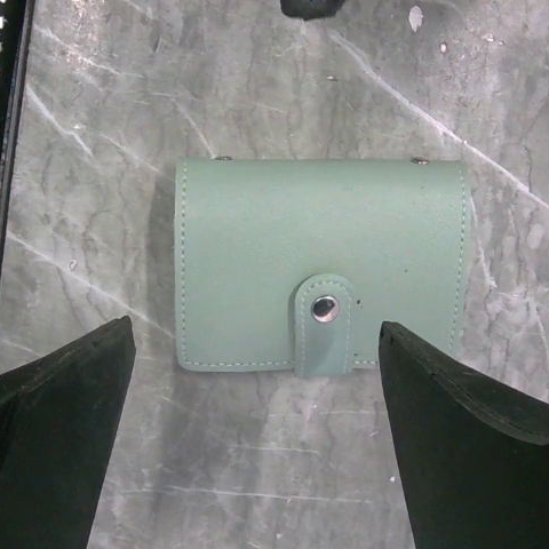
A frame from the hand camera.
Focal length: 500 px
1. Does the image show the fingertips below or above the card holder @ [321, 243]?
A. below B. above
A
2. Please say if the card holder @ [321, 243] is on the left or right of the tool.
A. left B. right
B
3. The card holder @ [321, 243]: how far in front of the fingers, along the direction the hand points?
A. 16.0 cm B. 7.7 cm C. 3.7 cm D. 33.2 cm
C
